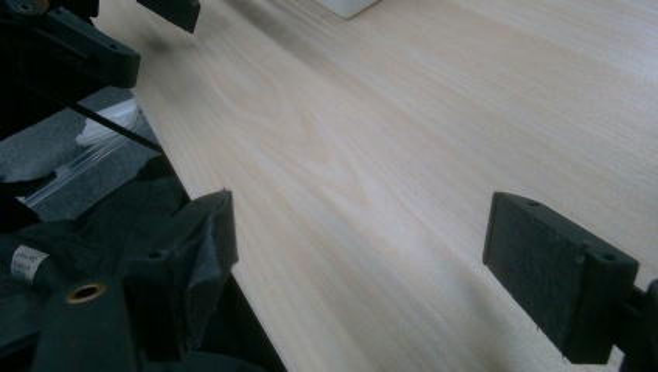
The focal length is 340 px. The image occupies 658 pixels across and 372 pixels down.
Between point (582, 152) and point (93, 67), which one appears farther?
point (93, 67)

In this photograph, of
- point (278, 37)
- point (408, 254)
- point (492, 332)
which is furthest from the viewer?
point (278, 37)

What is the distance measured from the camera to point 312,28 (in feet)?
0.74

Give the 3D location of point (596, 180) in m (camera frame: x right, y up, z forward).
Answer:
(0.102, 0.002, 0.127)

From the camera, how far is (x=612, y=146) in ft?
0.43

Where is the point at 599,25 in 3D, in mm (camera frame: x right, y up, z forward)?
(136, 80, 168)

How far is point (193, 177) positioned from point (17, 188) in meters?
1.38

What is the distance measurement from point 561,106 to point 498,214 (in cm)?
9.6

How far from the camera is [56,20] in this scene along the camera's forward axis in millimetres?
161

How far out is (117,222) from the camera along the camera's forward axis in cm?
28.2

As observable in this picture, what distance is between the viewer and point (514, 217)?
3.17 inches

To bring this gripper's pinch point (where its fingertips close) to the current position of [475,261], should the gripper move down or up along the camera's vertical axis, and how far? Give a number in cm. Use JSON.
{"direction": "down", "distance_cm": 2.1}

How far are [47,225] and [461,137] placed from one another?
0.37 metres

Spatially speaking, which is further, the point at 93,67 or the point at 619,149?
the point at 93,67

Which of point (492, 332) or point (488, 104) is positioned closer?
point (492, 332)

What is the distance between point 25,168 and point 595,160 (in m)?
1.69

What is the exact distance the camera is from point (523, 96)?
0.510 ft

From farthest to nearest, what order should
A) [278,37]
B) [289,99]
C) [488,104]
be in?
[278,37] → [289,99] → [488,104]

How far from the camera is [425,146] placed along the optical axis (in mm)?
154

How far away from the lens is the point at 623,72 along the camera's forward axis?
15.0 centimetres

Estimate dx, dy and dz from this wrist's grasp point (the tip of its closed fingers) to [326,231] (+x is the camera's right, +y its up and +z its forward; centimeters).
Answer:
(-1.0, -1.3, 3.0)

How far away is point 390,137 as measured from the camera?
0.529 feet

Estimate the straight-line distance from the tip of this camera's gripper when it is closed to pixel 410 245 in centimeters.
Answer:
3.4

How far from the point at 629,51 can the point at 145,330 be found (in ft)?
0.71

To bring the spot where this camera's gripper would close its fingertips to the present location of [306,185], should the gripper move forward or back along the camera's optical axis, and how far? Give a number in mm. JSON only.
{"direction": "forward", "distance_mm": 45}

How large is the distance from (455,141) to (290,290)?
0.10m

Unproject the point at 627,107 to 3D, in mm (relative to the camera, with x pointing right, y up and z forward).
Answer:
(125, 33, 140)
